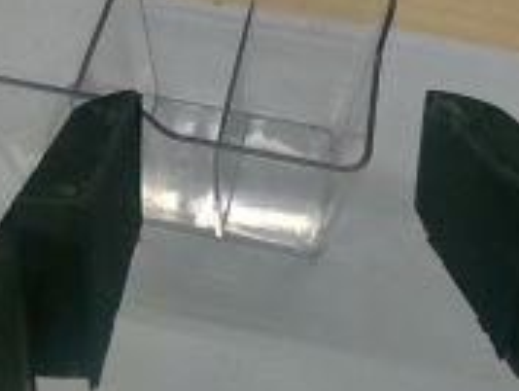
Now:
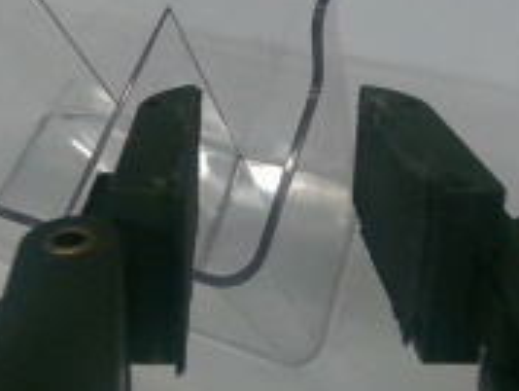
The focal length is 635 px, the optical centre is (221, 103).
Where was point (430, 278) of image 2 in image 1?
on the gripper
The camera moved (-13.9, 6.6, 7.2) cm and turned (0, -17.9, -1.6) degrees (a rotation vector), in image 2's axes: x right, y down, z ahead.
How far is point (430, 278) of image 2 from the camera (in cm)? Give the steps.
In image 1: it moves with the camera, so can't triangulate
Estimated depth ≈ 7.5 cm
